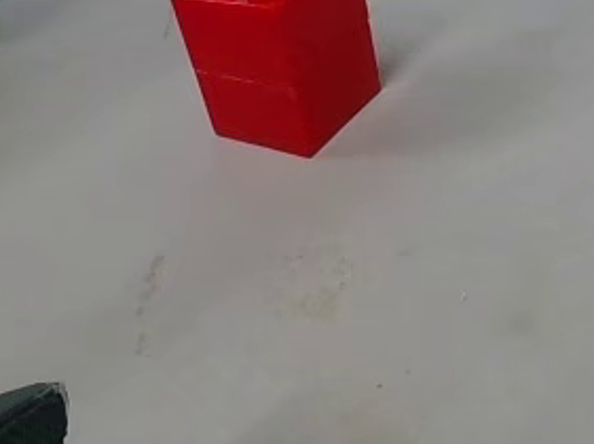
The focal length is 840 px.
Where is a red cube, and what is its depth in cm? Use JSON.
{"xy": [273, 39], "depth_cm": 17.2}
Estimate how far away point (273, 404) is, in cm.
13.8
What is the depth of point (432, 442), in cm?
12.5
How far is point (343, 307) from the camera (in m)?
0.150
